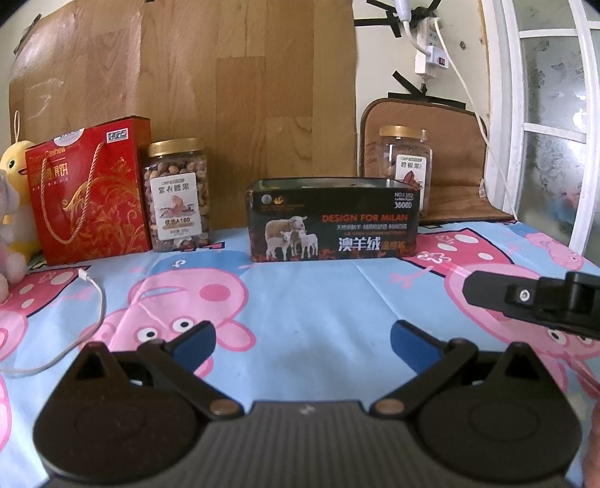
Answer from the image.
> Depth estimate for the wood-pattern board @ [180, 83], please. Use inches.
15in
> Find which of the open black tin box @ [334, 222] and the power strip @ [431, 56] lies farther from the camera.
the power strip
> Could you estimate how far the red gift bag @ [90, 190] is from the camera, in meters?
0.29m
